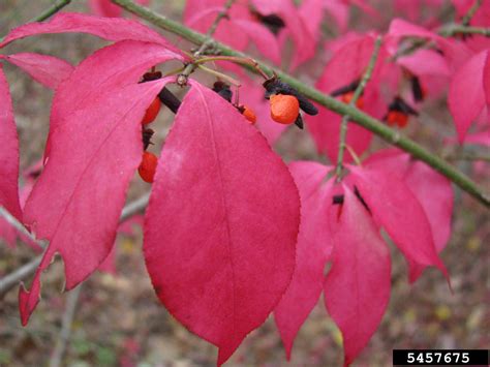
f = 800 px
**Question:** Verify: the point at <363, 177> has smaller depth from the camera than the pink leaf at <87, 183>. Reply YES or NO.
**Answer:** NO.

**Question:** Verify: the dark split capsule at <288, 90> has smaller depth from the camera than the point at <216, 182>. Reply YES or NO.
**Answer:** NO.

**Question:** Verify: the point at <43, 74> has smaller depth from the camera than the point at <262, 183>. Reply YES or NO.
**Answer:** NO.

**Question:** From the camera, how far is the orange berry at <148, 166> in millimetres?
**Answer:** 173

**Question:** Any idea how far the dark split capsule at <288, 90> is from the orange berry at <148, 166> in millimetres?
**Answer:** 36

